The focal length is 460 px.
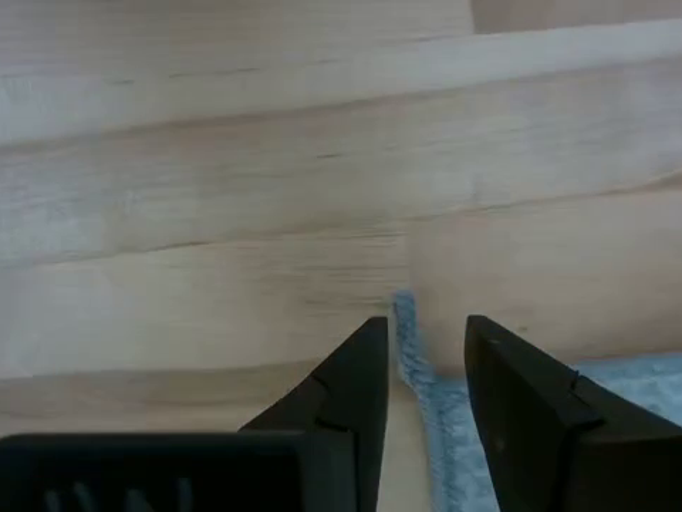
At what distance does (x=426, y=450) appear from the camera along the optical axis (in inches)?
4.80

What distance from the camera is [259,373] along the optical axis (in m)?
0.12

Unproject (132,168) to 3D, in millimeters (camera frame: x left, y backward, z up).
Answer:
(52, -120, 22)

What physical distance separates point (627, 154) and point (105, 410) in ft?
0.51

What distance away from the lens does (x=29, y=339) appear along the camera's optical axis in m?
0.12

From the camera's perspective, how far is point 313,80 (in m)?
0.12

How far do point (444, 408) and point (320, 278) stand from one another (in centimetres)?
4.8

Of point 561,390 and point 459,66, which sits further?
point 459,66

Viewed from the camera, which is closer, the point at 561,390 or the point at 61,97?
the point at 561,390

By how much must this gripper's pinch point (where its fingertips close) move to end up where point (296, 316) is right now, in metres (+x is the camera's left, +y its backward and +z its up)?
(0.030, -0.013, 0.004)

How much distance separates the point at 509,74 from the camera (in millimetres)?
123

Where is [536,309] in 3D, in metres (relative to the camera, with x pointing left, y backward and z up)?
(-0.054, -0.123, -0.015)

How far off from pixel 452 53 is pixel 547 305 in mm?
74

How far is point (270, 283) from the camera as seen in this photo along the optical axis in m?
0.12

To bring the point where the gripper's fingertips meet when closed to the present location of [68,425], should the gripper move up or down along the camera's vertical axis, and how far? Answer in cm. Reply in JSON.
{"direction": "down", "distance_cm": 2.2}

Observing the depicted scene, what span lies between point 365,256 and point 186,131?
56 mm

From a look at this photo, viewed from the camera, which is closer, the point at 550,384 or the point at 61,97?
the point at 550,384

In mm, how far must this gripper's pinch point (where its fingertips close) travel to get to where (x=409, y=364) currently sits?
15

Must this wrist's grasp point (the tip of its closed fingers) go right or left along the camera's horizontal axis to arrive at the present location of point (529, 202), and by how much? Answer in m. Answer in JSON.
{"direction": "right", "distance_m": 0.033}

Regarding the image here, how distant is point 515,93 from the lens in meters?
0.12

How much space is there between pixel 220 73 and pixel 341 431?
0.318 feet

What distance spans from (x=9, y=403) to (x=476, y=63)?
0.486ft

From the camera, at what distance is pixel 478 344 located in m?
0.09

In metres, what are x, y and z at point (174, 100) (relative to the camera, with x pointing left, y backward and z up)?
(0.042, -0.121, 0.040)

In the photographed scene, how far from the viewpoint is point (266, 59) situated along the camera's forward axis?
0.398 feet
